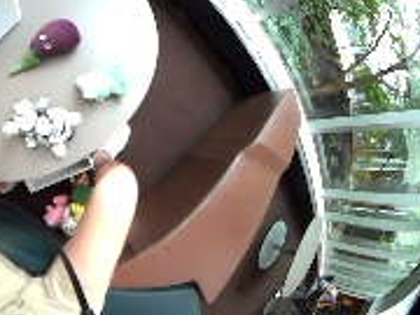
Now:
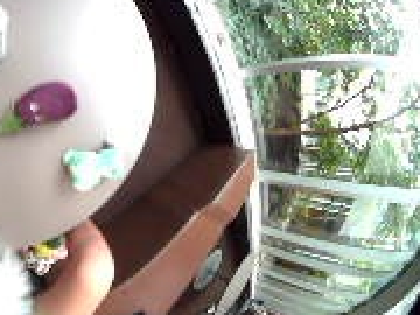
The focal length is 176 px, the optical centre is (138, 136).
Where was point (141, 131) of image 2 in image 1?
[146, 57]
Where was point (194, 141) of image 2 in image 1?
[229, 100]
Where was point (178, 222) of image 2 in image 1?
[220, 166]
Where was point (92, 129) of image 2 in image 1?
[100, 57]
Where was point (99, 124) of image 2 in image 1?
[106, 53]
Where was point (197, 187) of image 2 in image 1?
[237, 133]
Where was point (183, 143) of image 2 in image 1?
[216, 100]
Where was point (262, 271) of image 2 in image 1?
[330, 245]
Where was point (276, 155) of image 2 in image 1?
[320, 99]
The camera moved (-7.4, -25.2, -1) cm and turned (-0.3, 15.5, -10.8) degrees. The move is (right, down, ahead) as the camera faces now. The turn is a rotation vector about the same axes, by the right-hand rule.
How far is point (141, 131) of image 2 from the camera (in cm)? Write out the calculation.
Same point in image 1: (146, 57)
Lens distortion: too large to triangulate
Depth ≈ 55.5 cm
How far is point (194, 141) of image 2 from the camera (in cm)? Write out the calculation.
Same point in image 1: (229, 100)
Lens distortion: too large to triangulate
Depth ≈ 143.6 cm
